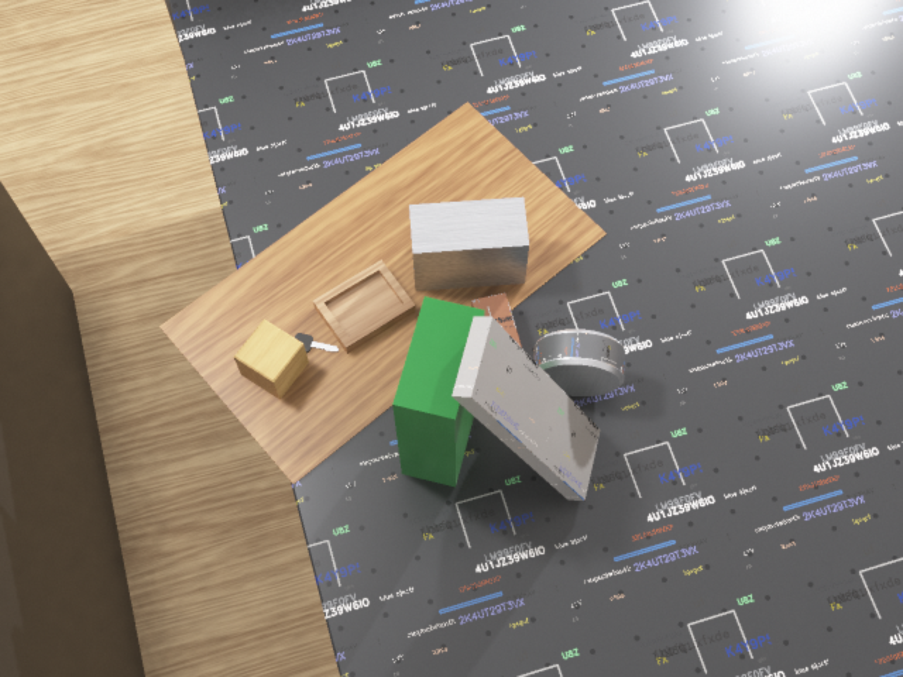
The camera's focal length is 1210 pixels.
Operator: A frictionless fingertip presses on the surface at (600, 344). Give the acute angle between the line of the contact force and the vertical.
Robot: 22 degrees
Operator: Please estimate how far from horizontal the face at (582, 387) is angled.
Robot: 90 degrees
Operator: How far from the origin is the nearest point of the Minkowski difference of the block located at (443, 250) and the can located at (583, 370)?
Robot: 3.3 inches
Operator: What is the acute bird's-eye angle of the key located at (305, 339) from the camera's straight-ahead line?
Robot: 76 degrees
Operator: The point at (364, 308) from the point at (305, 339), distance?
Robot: 2.6 inches
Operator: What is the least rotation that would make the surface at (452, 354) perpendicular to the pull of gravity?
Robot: 0 degrees
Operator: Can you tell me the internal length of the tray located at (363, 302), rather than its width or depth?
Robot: 2.5 inches
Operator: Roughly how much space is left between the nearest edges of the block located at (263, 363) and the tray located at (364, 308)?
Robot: 1.4 inches
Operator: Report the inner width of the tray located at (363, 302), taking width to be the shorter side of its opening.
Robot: 1.8 inches
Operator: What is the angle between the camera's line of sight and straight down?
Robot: 24 degrees
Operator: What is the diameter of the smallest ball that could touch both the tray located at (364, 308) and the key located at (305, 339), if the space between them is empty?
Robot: 0.2 inches
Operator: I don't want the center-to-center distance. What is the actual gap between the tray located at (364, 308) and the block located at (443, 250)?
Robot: 0.5 inches
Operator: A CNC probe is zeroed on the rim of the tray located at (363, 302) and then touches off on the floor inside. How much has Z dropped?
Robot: 0.3 inches
